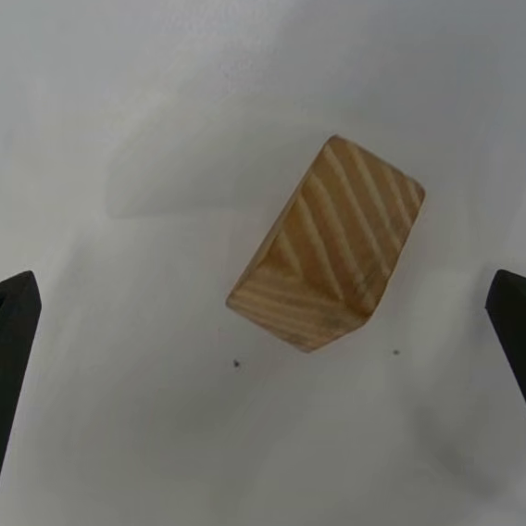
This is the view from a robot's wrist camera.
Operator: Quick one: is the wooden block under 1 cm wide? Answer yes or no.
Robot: no
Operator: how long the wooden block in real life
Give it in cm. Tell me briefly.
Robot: Estimated 4.7 cm.
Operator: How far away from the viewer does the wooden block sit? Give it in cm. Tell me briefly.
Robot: Close to 11.9 cm.
